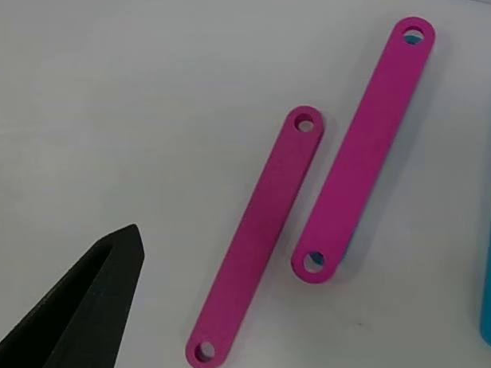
Q1. What's your best estimate of how long the pink strip @ (373, 128) is? Give it in millimetres.
A1. 131 millimetres or so.

Q2. From where this photo was taken, how far away is the pink strip @ (373, 128)? Give it in millimetres.
A2. Maybe 230 millimetres.

Q3. Give me the width of the pink strip @ (373, 128), please. Give it in millimetres.
A3. 20 millimetres

